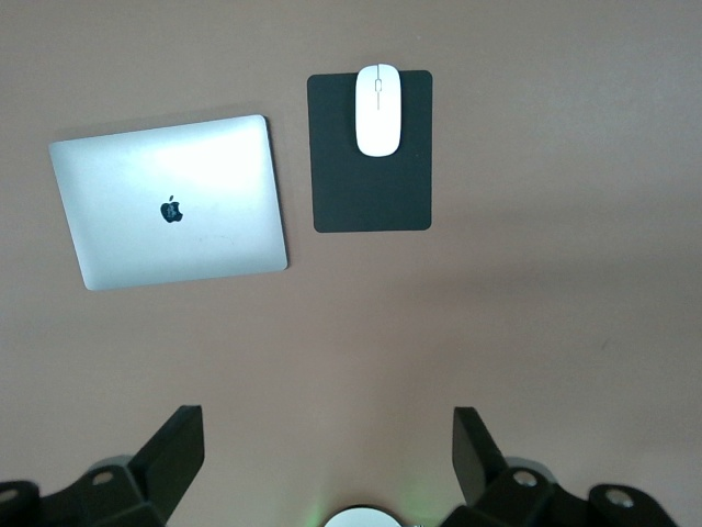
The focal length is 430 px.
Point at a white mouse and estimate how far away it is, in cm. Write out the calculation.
Pixel: (378, 90)
Edge pixels: (378, 64), (378, 156)
Span in the image = 156 - 64 = 92 px
Physical span ≈ 11.4 cm
Depth = focal length × physical span / span in the image = 430 × 11.4 / 92 = 53.3 cm
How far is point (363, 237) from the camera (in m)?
0.604
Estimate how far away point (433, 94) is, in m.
0.558
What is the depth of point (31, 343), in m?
0.654
